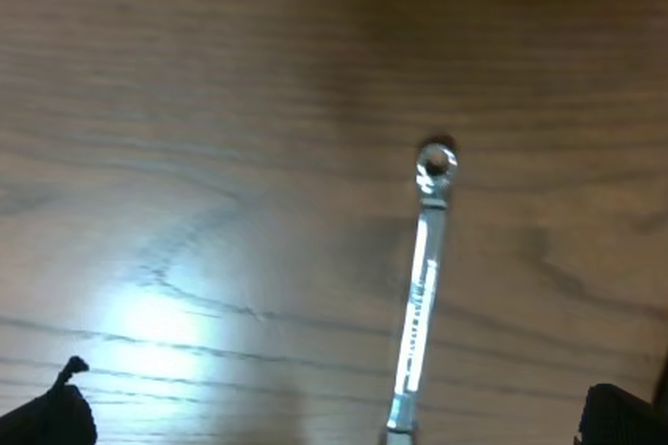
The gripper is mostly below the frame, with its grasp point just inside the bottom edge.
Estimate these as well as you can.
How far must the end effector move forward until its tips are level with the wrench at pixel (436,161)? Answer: roughly 14.2 cm
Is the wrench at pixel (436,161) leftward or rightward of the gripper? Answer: right
